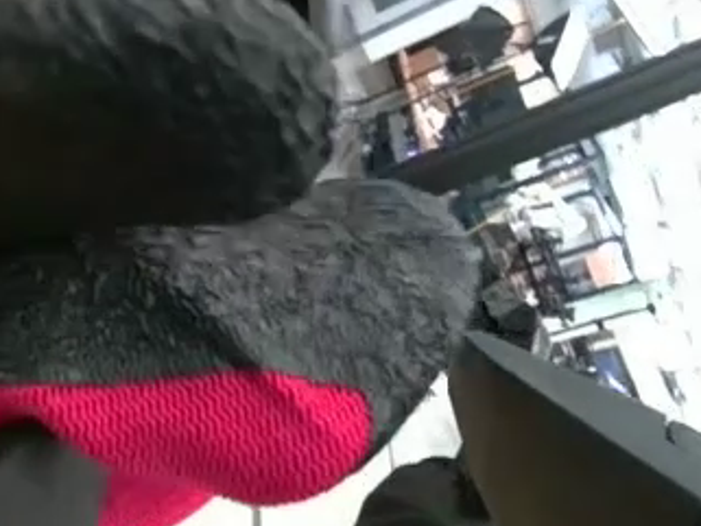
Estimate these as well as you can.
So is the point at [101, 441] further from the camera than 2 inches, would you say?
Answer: yes
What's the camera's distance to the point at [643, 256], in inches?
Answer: 189.3 inches
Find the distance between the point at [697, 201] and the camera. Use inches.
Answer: 177.9 inches
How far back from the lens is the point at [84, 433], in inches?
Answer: 3.0 inches
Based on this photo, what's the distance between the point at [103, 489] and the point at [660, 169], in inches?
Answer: 200.7 inches
